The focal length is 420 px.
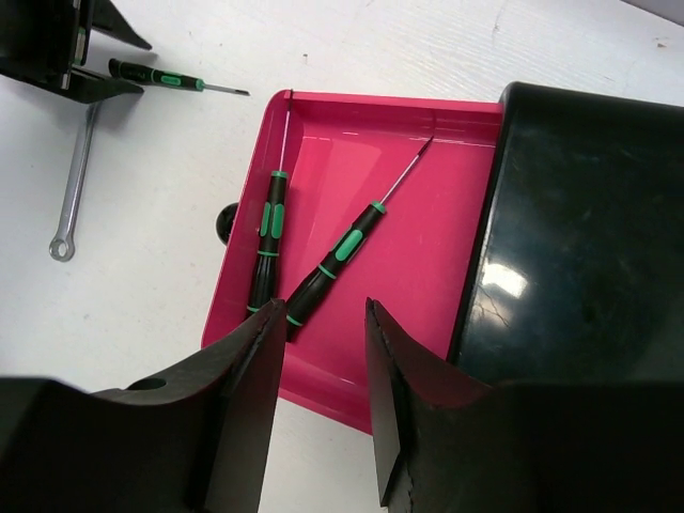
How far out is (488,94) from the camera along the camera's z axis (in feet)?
1.189

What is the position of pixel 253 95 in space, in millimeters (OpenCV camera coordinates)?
(-85, -160, 400)

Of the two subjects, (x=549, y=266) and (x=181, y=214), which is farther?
(x=181, y=214)

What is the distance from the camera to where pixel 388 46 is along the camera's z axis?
1.252 feet

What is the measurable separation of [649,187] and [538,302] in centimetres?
6.4

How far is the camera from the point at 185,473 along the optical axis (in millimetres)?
61

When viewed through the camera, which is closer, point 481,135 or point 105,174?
point 481,135

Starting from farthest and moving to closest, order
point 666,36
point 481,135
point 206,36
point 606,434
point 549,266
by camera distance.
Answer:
point 206,36, point 666,36, point 481,135, point 549,266, point 606,434

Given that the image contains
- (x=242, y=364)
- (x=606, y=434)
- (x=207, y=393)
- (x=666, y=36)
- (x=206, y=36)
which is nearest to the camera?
(x=606, y=434)

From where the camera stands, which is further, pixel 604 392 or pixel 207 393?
pixel 207 393

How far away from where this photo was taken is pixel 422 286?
23.2cm

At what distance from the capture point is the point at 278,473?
362 millimetres

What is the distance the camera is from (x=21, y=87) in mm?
446

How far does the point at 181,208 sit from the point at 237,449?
35.6 centimetres

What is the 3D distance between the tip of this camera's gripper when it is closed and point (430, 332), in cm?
9.6

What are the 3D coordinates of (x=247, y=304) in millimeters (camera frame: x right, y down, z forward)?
(-58, 25, 257)

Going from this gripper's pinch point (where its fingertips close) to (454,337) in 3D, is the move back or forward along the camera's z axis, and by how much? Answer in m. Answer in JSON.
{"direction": "forward", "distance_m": 0.026}

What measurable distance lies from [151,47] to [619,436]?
492 millimetres

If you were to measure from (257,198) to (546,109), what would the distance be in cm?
15.8

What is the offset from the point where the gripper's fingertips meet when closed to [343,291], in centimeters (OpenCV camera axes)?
(0.7, 0.0, 10.0)

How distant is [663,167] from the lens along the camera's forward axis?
16.6 centimetres

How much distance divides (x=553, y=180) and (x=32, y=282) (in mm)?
477

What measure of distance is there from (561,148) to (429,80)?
230 mm

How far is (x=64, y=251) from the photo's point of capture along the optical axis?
42.0 centimetres

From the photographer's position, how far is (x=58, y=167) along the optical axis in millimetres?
429

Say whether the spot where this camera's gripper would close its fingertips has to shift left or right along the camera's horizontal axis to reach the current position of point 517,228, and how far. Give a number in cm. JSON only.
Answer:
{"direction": "right", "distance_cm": 7.9}

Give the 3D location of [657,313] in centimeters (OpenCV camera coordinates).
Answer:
(12.3, 2.0, 16.1)
